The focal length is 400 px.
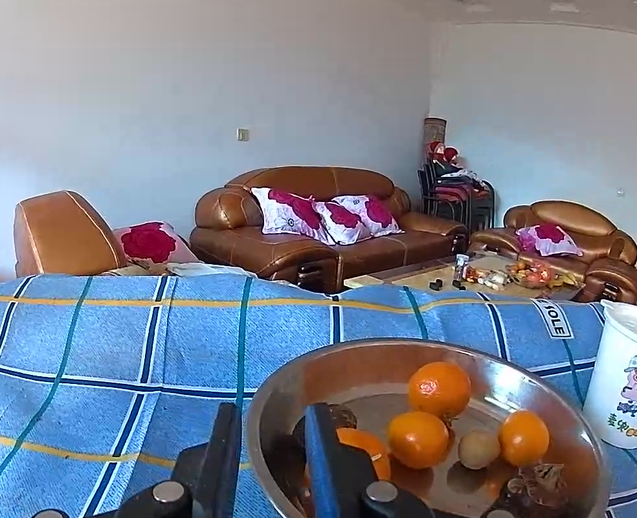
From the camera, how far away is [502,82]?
12.278 feet

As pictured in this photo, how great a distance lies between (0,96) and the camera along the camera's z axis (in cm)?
161.4

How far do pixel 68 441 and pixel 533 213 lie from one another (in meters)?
3.95

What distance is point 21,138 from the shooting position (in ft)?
5.80

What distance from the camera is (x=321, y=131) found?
333.0 cm

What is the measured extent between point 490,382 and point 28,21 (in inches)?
108.48

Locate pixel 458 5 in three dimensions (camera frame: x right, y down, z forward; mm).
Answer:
(1566, -2747, 3452)

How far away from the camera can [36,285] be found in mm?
326

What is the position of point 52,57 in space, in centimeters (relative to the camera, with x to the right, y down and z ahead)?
(-152.4, -129.4, 178.4)

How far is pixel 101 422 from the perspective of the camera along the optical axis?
0.24 metres

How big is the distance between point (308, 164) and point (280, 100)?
0.60 metres

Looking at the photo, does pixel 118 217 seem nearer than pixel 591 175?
Yes

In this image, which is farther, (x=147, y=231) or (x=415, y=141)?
(x=415, y=141)

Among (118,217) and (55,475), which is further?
(118,217)

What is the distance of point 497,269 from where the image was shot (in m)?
1.98

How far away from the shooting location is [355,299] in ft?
1.15

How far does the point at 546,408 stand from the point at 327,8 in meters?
3.76

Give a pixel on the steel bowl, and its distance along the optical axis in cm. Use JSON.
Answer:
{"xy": [582, 450], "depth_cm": 19.7}
